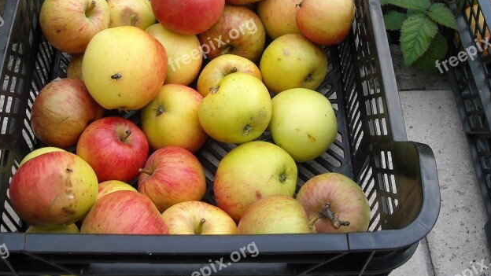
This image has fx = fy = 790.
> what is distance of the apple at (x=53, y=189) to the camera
Roughly 66.0 centimeters.
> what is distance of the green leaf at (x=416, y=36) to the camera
Roughly 89.7 centimeters.
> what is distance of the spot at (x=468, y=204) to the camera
Roughly 87.0 centimeters.
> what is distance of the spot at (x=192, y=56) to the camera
Roughly 82.3 centimeters.
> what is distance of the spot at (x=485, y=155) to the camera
Roughly 86.4 centimeters.
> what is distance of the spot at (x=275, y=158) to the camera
Roughly 74.7 centimeters.
